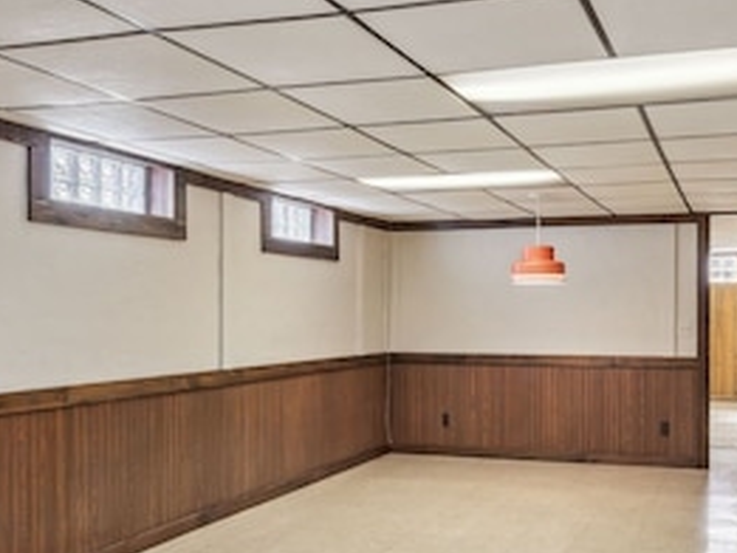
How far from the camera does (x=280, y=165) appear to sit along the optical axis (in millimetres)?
5276

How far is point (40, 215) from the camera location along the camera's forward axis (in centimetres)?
456

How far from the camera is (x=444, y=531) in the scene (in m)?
5.14

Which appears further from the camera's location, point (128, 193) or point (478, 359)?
point (478, 359)

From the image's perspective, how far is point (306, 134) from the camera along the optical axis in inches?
171

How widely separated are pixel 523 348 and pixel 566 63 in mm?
5055

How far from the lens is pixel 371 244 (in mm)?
8022

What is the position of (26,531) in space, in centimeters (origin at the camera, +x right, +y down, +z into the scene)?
(-165, 128, 437)

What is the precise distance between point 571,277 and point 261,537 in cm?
387

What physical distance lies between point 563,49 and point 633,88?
634 mm

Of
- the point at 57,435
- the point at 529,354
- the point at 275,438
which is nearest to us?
the point at 57,435

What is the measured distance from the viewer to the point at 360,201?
6.89m

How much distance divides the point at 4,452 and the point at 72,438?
1.41ft

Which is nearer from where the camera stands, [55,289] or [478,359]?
[55,289]

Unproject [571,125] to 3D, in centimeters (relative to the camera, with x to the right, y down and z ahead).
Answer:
(100, -72, 389)

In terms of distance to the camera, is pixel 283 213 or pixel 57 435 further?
pixel 283 213

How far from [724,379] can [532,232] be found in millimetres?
6036

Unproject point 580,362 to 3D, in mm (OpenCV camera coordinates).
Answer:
(2015, 813, 7479)

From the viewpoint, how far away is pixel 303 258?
6923 mm

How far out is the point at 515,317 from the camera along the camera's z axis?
7.79m

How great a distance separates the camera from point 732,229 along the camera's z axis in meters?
8.29

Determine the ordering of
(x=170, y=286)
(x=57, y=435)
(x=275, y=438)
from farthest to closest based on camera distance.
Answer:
(x=275, y=438)
(x=170, y=286)
(x=57, y=435)

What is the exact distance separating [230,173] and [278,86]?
2299mm
